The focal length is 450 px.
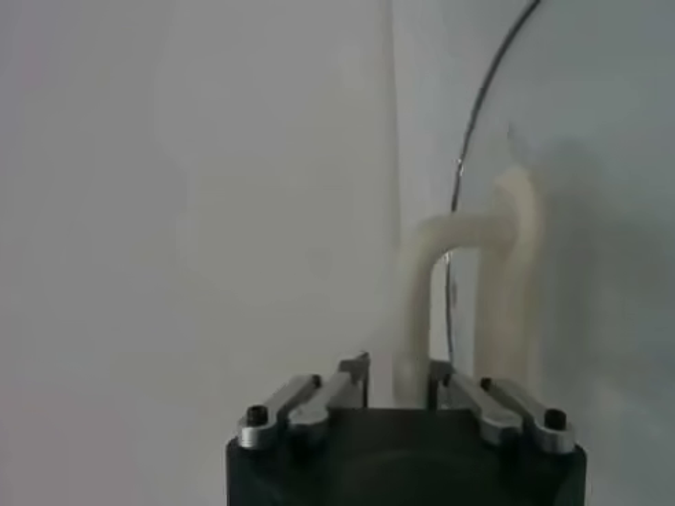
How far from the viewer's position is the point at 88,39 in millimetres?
436

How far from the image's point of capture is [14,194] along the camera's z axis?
1.576ft

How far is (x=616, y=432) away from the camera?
0.552ft

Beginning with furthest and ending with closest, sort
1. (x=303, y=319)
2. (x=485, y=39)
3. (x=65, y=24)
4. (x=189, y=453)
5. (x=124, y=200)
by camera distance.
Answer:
(x=189, y=453) → (x=303, y=319) → (x=124, y=200) → (x=65, y=24) → (x=485, y=39)

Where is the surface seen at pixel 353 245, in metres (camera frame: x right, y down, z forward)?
(0.020, -0.009, 0.524)

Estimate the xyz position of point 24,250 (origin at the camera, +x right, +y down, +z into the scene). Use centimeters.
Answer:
(-32.8, -0.2, 50.2)

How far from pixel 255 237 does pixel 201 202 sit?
0.066 meters

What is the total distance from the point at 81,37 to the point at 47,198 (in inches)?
6.39

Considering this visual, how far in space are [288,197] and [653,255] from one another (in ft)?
1.300

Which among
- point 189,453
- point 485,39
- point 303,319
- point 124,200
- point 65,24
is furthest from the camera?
point 189,453

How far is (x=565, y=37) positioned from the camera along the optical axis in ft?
0.573

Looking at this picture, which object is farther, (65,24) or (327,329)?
(327,329)

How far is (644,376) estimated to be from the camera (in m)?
0.151

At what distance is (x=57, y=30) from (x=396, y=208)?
36.4cm

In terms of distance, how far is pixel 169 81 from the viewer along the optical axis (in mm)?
453

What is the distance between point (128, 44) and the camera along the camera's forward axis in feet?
1.441

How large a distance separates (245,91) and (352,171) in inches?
5.29

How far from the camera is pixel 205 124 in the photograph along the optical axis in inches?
18.44

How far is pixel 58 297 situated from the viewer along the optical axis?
20.56 inches

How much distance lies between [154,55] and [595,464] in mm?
475

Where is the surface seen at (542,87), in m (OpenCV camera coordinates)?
(0.093, -0.075, 0.196)

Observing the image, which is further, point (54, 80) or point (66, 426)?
point (66, 426)

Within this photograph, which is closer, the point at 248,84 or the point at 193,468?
the point at 248,84
